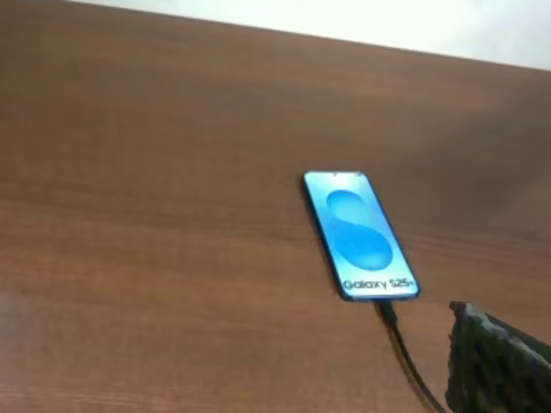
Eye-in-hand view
the phone side-to-side offset (m; use signs: + is left) = -0.157
gripper advance to level with the phone (m) = 0.343
